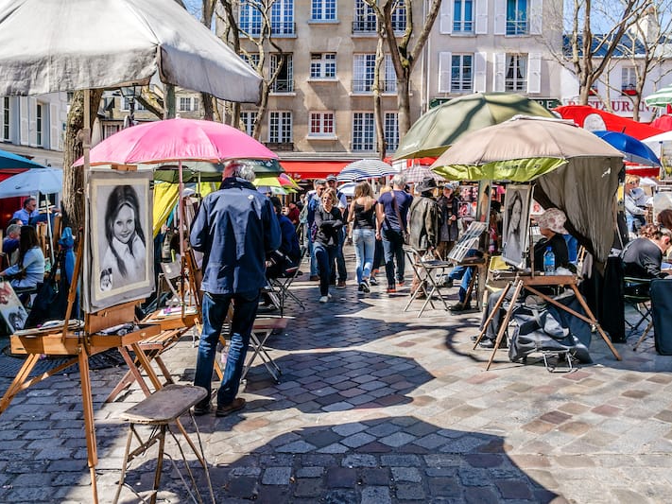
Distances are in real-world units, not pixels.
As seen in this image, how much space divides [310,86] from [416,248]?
27.2 m

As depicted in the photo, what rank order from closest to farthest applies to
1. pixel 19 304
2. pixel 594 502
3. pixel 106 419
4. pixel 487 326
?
1. pixel 594 502
2. pixel 106 419
3. pixel 487 326
4. pixel 19 304

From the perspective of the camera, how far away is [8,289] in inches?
308

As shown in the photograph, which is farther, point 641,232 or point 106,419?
point 641,232

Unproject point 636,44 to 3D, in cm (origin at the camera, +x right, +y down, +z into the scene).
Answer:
(1558, -1073, 3478)

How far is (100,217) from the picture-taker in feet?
12.7

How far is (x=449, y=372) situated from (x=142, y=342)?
2703 mm

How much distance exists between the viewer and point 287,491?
12.2ft

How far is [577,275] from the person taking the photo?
21.2 ft

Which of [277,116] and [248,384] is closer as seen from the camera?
[248,384]

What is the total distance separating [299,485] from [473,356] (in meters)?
3.25

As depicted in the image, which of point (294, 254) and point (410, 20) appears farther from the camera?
point (410, 20)

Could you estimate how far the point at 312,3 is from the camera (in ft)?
117

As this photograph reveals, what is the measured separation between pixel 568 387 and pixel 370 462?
2288 millimetres

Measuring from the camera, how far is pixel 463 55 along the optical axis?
34.6 meters

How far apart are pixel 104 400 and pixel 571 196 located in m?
4.84

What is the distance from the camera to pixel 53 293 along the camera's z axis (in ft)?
21.7

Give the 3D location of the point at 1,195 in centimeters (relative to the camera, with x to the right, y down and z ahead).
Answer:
(-671, -114, 1335)

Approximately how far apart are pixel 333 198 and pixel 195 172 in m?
2.09

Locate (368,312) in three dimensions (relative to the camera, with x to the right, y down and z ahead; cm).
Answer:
(43, 82, 906)

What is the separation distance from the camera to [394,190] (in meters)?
11.0

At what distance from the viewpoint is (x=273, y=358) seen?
6616 millimetres

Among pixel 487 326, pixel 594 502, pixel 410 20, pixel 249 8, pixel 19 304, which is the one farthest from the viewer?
pixel 249 8
